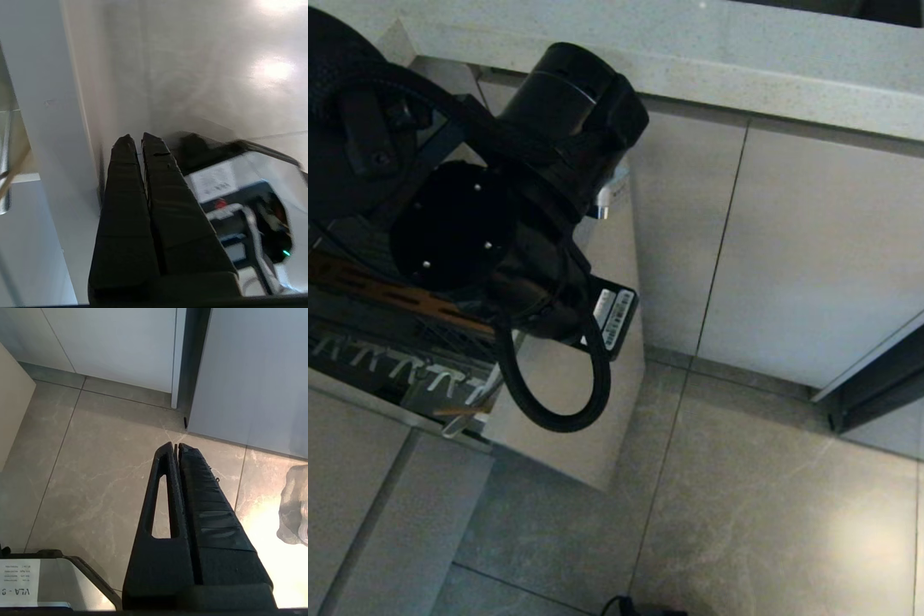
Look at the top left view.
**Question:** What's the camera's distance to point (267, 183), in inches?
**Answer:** 30.2 inches.

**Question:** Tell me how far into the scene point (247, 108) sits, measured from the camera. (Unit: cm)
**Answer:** 95.0 centimetres.

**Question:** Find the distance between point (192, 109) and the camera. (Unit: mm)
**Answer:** 925 millimetres.

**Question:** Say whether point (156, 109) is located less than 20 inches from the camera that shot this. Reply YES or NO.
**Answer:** NO.

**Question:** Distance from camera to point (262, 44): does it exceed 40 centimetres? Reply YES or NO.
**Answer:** YES.

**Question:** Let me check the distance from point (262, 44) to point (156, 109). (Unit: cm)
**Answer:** 35.9 centimetres.

